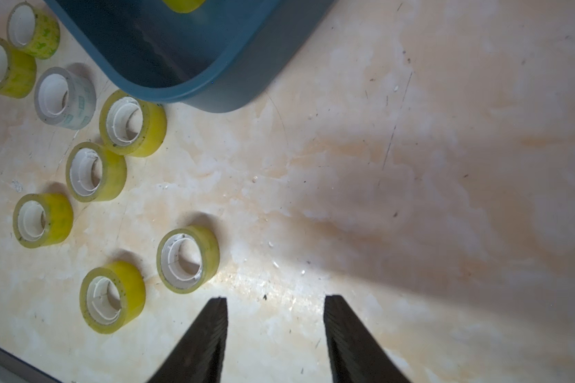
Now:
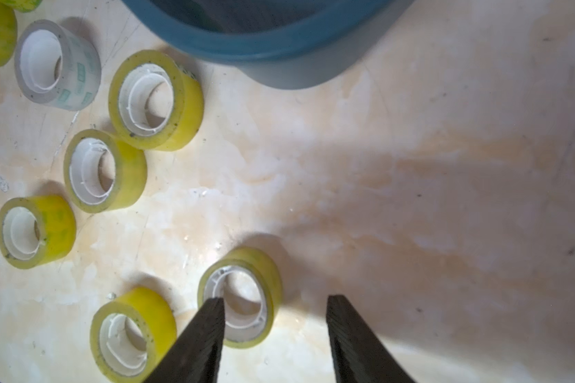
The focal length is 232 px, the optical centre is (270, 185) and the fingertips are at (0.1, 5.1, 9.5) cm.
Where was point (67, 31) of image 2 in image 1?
[73, 74]
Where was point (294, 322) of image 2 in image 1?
[228, 277]
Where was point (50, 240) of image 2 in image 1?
[53, 225]
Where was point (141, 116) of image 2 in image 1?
[123, 132]
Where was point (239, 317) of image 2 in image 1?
[187, 274]
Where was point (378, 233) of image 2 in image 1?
[280, 209]
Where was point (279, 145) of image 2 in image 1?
[216, 150]
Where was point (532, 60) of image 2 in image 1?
[365, 92]
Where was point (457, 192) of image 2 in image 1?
[327, 178]
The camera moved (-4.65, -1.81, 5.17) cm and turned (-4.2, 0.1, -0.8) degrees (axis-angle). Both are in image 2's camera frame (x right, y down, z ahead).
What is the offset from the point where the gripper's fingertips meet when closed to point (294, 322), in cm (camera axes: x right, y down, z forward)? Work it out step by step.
Match in image 1: (228, 277)
Lens distortion: small
Corrected for the turn = (228, 277) rotated by (4.2, -0.1, 0.8) degrees = (228, 257)
Shift in x = 228 - 294 = -66 px
Pixels from centre = 228 - 270 = -42 px
Depth = (focal length * move right - pixels from centre * move ahead) / shift = (232 * (-4.65) - (-42) * 5.17) / (-66) = (-1078.8 - (-217.14)) / (-66) = -861.66 / (-66) = 13.1 cm
Right of the camera ~ 1.4 cm
Down from the camera ~ 7.2 cm
Offset = (right, down, depth) - fingertips = (1.4, 7.2, 13.1) - (0.1, 5.1, 9.5) = (1.3, 2.1, 3.6) cm
Would the fingertips close on that exact spot? no
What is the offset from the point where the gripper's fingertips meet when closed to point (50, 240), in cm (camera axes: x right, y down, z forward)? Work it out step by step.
Match in image 1: (53, 225)
Lens distortion: small
Corrected for the turn = (53, 225) rotated by (4.2, -0.1, 0.8) degrees = (54, 205)
Shift in y = 205 - 240 = -35 px
Pixels from centre = 205 - 185 = 20 px
Depth = (focal length * move down - pixels from centre * move ahead) / shift = (232 * (-1.81) - 20 * 5.17) / (-35) = (-419.92 - 103.4) / (-35) = -523.32 / (-35) = 15.0 cm
Right of the camera ~ -14.3 cm
Down from the camera ~ 3.3 cm
Offset = (right, down, depth) - fingertips = (-14.3, 3.3, 15.0) - (0.1, 5.1, 9.5) = (-14.4, -1.8, 5.5) cm
Would the fingertips close on that exact spot? no
